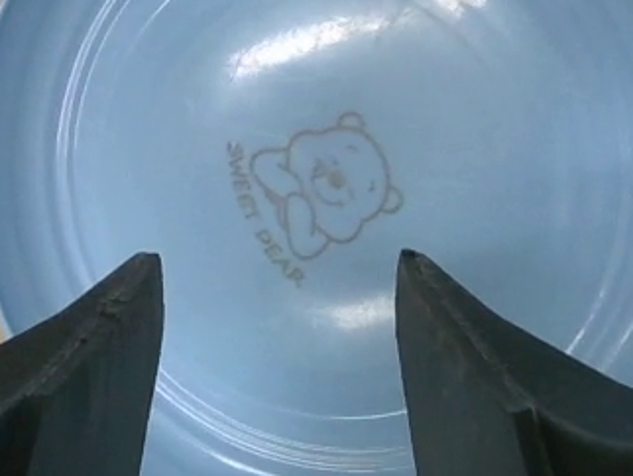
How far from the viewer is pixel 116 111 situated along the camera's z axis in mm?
218

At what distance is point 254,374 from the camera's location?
228 mm

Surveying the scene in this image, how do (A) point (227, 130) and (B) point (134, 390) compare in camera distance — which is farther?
(A) point (227, 130)

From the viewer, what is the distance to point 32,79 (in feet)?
0.707

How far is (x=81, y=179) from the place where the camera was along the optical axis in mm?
225

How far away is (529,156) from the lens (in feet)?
0.648

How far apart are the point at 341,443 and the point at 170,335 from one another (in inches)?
2.28

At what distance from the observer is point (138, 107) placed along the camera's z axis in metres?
0.219

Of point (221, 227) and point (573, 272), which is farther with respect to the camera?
point (221, 227)

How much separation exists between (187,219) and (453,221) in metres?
0.076

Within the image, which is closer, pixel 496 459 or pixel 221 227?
pixel 496 459

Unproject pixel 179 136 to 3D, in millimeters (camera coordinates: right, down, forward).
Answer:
(-40, -30, 222)

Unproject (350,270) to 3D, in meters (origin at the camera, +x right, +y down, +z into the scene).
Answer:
(0.009, 0.009, 0.219)

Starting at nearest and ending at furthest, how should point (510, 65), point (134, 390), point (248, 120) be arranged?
point (134, 390) → point (510, 65) → point (248, 120)

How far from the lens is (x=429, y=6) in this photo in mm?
197

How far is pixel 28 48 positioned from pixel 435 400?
0.517 feet

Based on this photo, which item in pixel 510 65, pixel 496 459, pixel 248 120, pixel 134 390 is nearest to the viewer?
pixel 496 459

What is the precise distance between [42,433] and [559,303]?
15.2 centimetres

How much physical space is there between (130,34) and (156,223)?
0.055 meters

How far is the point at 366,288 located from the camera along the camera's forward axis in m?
0.218

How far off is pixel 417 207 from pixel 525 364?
0.394 ft

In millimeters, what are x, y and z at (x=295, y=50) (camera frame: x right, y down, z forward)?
(-6, -52, 210)

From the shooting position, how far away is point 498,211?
20.3 centimetres
